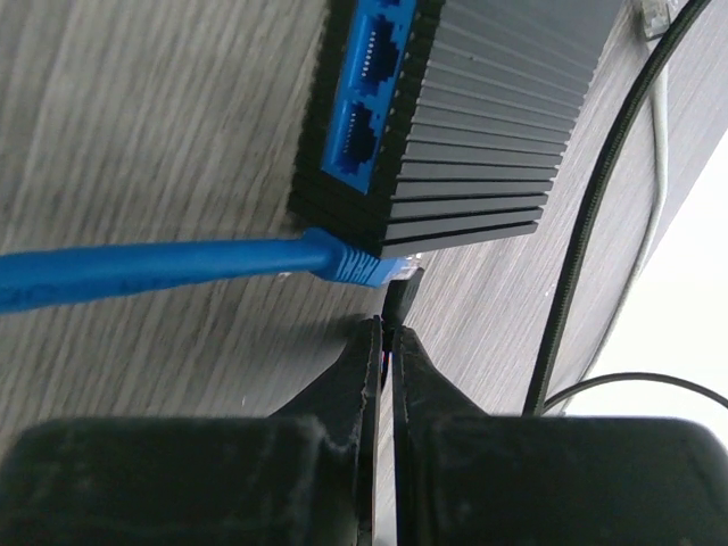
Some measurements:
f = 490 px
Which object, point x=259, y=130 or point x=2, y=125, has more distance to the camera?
The farther one is point x=259, y=130.

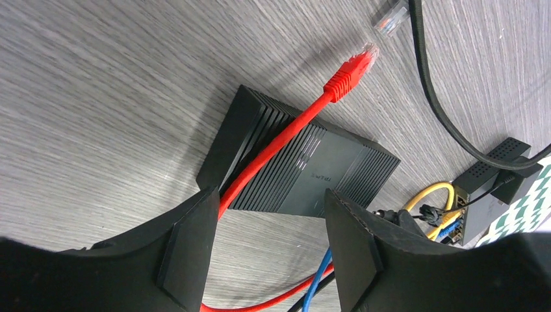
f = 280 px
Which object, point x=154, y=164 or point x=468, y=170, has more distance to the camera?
The farther one is point x=468, y=170.

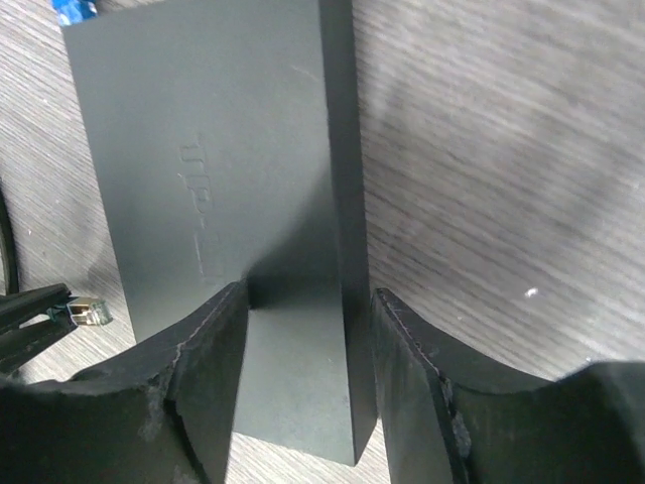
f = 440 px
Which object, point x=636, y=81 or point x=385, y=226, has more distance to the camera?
The farther one is point x=385, y=226.

